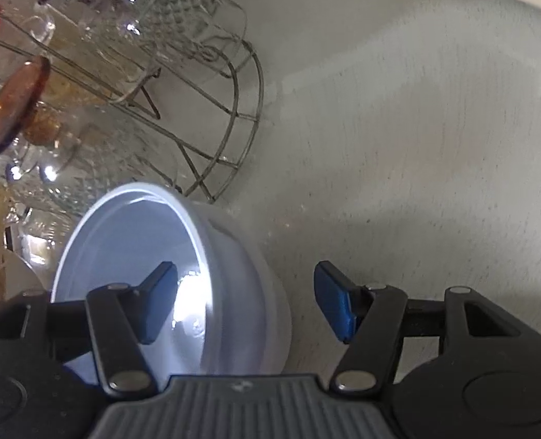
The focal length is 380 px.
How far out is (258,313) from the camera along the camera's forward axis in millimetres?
122

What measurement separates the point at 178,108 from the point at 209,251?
0.650 ft

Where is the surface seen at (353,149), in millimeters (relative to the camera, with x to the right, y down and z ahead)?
(44, -36, 197)

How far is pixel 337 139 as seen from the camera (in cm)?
20.4

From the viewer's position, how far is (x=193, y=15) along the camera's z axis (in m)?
0.20

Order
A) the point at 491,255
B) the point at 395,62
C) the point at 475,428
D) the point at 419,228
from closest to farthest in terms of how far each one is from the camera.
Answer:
1. the point at 475,428
2. the point at 491,255
3. the point at 419,228
4. the point at 395,62

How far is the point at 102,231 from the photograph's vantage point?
0.17m

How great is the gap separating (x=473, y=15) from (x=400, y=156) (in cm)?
9.6

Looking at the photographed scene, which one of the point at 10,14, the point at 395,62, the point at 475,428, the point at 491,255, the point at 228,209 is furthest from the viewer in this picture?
the point at 10,14

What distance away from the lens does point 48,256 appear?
347 mm

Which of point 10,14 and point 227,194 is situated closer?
point 227,194

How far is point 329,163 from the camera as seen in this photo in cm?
20.3

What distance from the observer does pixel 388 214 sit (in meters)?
0.18

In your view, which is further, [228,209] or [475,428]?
[228,209]

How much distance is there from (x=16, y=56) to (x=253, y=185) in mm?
190

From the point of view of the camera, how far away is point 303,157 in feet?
0.70

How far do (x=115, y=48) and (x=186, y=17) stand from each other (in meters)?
0.05

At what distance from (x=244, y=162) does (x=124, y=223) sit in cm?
9.3

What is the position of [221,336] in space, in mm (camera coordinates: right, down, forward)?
(-14, 34, 106)

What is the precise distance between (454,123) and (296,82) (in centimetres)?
10.4

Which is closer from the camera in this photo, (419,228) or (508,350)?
(508,350)

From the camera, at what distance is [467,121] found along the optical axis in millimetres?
165

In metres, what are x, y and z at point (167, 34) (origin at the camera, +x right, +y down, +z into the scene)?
(-0.058, -0.106, 0.196)
